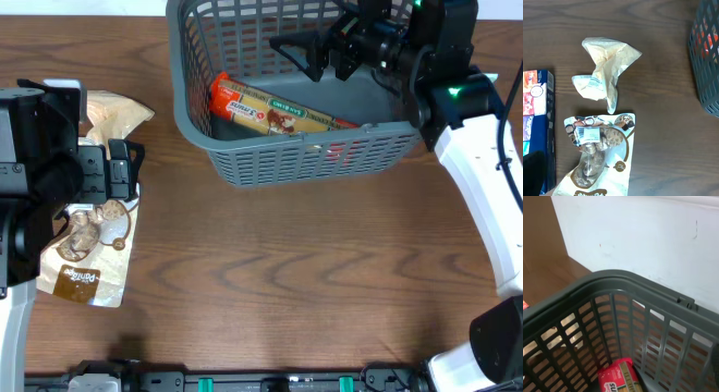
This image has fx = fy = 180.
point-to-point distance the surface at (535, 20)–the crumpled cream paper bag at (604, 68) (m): 0.279
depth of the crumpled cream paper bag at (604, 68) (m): 0.401
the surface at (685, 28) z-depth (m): 0.467
